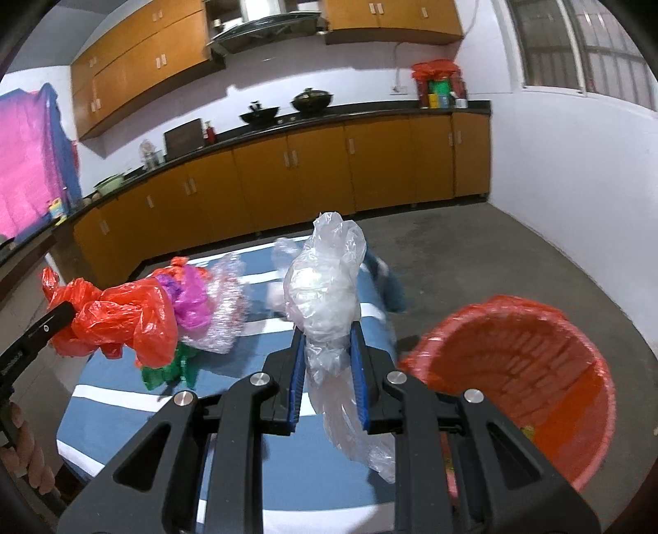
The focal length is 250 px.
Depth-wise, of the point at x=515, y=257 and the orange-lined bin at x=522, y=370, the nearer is the orange-lined bin at x=522, y=370.
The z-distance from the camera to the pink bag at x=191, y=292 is 0.9 feet.
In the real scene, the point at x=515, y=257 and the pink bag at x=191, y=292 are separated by 4.9 feet, point to point.
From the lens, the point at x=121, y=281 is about 5.0 feet away.
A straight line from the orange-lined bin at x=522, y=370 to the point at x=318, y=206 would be 5.3 feet long.
